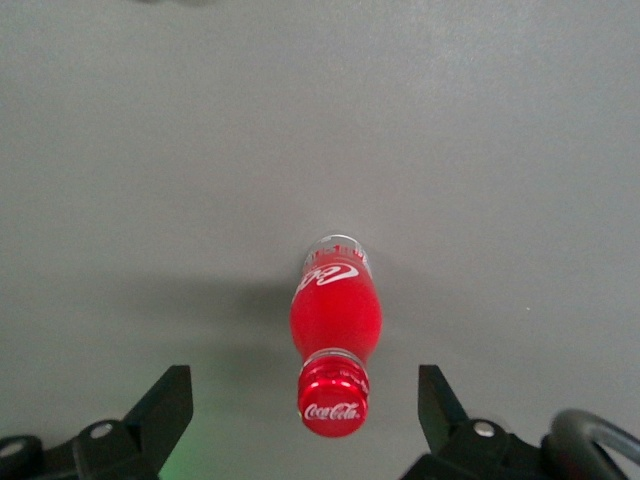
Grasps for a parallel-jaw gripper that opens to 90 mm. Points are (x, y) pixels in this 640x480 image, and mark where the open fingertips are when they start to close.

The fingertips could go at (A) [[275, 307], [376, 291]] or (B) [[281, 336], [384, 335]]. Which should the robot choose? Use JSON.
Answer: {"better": "B", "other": "slips"}

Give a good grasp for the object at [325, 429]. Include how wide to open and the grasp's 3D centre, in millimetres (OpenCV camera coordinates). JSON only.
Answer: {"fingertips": [[277, 363], [389, 360]], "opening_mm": 45, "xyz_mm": [4, 48, 154]}

